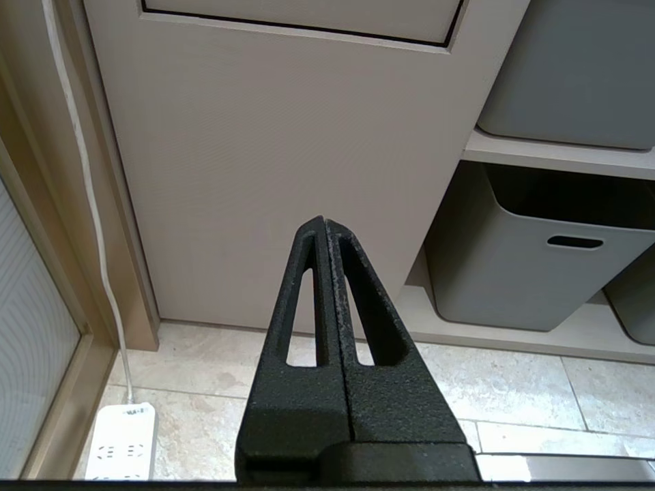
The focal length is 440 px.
Q1. I wonder if point (389, 89) is further away from the camera than the power strip near (123, 443).
A1. No

Q2. I wonder if point (44, 219) is further away from the camera than point (113, 277).
A2. No

Q3. I wonder if point (536, 349) is further away from the camera than point (600, 166).
A3. Yes

